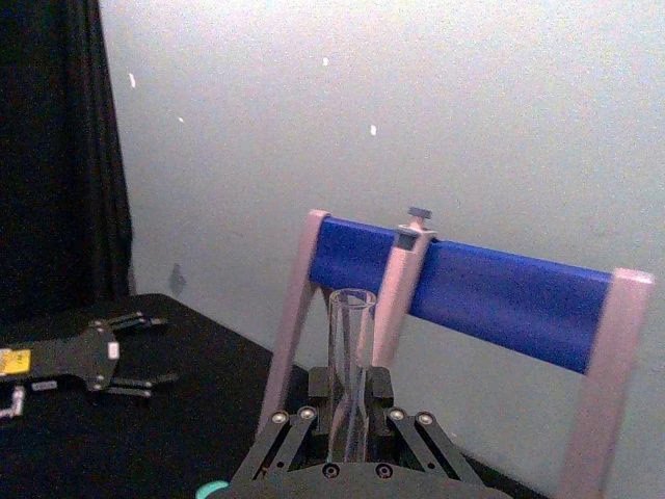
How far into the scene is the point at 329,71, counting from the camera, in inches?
20.4
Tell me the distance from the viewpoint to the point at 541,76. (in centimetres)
36.4
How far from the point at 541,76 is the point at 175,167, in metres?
0.655
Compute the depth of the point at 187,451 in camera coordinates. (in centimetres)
45.5
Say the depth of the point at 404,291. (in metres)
0.330
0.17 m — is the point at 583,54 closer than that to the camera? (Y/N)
N.
